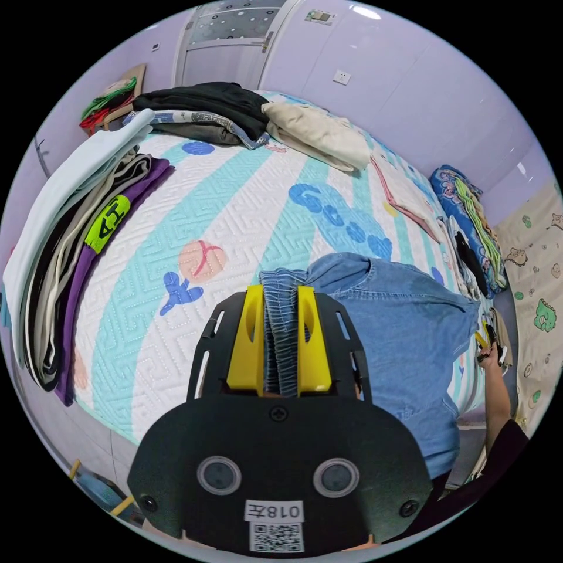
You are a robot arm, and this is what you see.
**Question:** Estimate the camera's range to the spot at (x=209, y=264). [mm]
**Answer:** 207 millimetres

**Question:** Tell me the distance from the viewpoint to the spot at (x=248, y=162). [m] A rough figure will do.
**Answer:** 0.33 metres

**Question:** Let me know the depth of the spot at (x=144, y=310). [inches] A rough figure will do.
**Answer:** 6 inches

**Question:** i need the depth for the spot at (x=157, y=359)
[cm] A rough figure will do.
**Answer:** 15 centimetres

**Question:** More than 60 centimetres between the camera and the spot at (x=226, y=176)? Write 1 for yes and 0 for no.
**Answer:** 0

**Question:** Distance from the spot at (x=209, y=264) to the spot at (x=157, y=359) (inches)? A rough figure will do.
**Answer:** 5 inches

